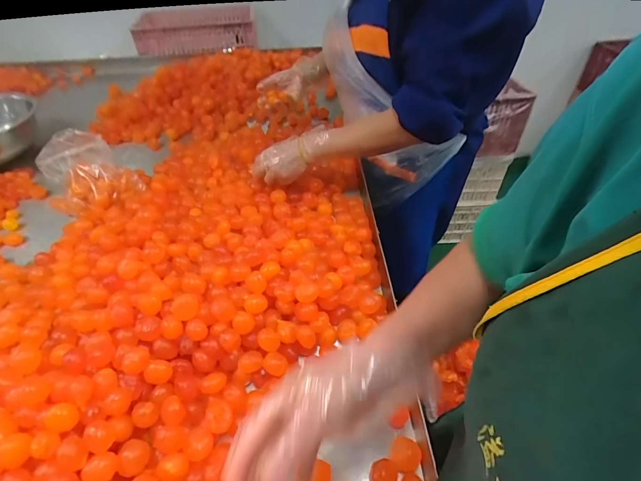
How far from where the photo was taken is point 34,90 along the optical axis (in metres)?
1.12

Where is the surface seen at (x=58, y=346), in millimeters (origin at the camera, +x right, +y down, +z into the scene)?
(-342, 138, 470)

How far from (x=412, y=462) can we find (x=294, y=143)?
0.54 meters

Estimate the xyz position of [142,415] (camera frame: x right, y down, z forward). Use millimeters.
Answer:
(-206, 201, 415)

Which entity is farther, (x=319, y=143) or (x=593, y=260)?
(x=319, y=143)

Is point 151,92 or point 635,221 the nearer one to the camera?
point 635,221

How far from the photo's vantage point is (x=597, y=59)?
1680 mm

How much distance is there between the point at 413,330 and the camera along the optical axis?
1.103 feet

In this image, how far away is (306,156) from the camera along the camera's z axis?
2.248 ft

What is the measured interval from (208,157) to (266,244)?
1.127 ft

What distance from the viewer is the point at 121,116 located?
0.96 m

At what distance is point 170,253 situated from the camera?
1.950 feet

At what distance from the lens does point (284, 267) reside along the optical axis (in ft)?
1.89

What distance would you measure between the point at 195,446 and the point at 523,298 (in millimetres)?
377

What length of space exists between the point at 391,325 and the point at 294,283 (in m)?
0.21

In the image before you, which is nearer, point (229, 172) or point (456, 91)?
point (456, 91)

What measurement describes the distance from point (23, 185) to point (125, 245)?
0.37m

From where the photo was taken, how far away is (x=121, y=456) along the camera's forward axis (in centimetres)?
39.0

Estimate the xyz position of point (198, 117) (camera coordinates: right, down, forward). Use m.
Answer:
(-0.320, -0.321, 0.941)

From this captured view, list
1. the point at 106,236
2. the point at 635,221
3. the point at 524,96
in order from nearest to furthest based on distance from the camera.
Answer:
the point at 635,221 < the point at 106,236 < the point at 524,96

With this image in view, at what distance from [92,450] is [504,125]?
1498 millimetres

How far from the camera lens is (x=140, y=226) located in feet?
2.02

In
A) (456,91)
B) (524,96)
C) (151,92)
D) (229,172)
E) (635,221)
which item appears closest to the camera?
(635,221)
